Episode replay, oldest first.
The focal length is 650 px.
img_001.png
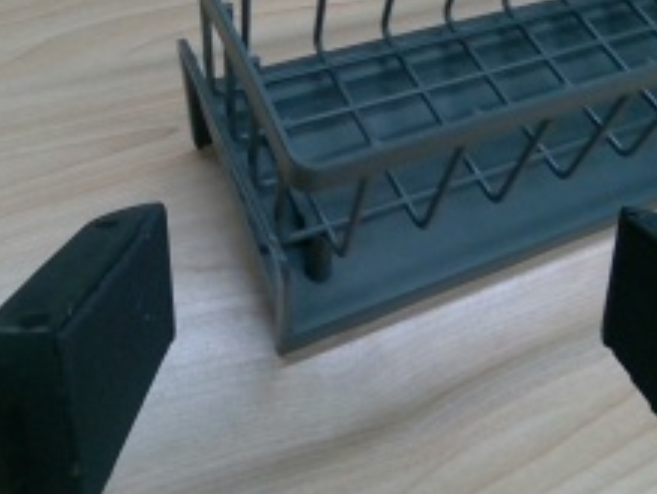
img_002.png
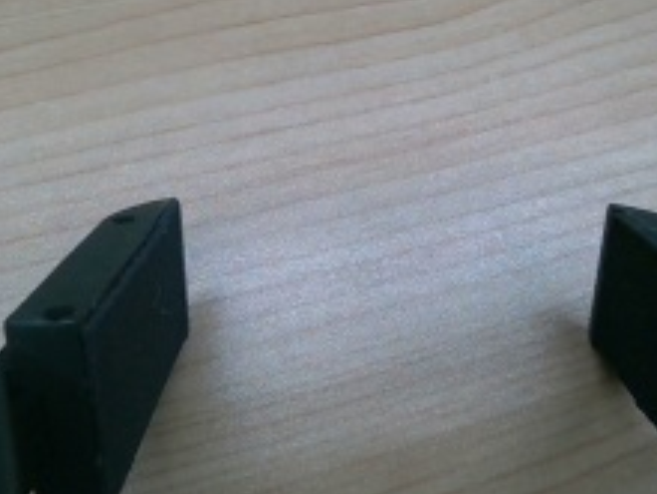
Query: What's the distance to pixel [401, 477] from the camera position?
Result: Close to 0.102 metres.
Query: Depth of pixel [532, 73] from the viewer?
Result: Roughly 0.136 metres from the viewpoint.
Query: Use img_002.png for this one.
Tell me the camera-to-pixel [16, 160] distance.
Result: Maybe 0.125 metres.
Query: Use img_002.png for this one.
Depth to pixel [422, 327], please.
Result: Its depth is about 0.113 metres.
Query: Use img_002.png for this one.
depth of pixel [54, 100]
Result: I'd estimate 0.131 metres.
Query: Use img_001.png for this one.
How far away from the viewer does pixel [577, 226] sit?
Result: It's about 0.246 metres away.
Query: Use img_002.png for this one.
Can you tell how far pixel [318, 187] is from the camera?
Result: Estimated at 0.124 metres.
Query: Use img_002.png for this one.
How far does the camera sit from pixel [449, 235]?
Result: It's about 0.120 metres away.
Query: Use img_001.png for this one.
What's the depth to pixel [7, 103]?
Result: 0.257 metres from the camera.
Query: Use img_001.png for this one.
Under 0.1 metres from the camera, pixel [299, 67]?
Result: No.
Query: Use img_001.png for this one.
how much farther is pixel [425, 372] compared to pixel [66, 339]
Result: Depth difference is 0.161 metres.
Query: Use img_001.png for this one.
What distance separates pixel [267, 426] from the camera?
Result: Looks like 0.210 metres.
